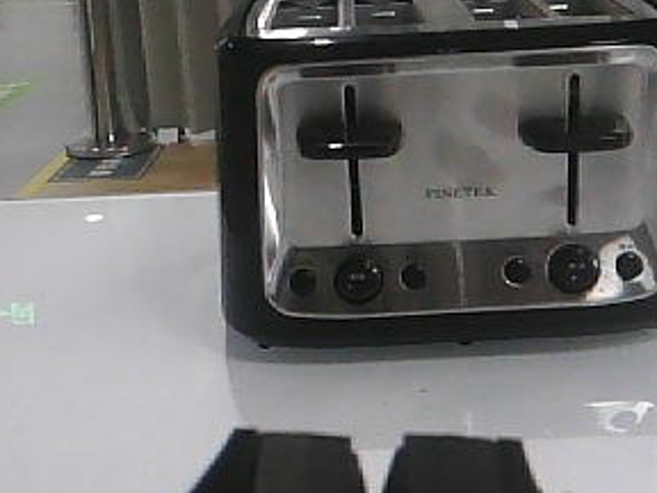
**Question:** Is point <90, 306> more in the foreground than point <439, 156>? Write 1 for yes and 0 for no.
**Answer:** 0

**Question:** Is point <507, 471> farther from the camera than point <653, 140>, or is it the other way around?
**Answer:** point <653, 140>

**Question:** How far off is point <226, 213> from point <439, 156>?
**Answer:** 11.7 cm

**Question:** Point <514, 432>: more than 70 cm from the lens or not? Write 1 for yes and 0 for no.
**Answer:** 0

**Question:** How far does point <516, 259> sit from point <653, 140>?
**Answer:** 9.4 cm

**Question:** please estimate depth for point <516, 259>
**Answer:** 59.7 cm

